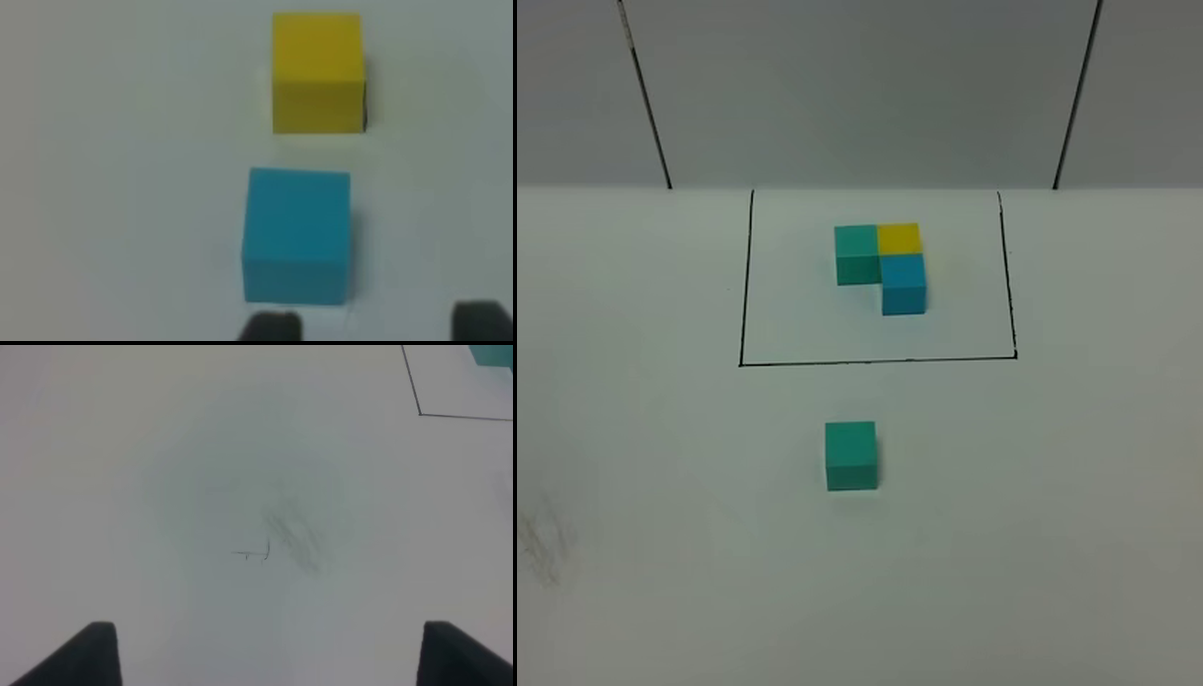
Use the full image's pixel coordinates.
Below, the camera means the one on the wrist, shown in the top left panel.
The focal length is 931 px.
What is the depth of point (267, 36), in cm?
47.0
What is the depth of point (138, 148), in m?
0.43
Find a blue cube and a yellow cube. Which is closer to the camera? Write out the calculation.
Blue cube: at (298, 236), depth ≈ 36.0 cm
Yellow cube: at (318, 73), depth ≈ 40.6 cm
Comparison: 36.0 < 40.6
Closer: blue cube
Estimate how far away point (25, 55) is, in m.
0.46
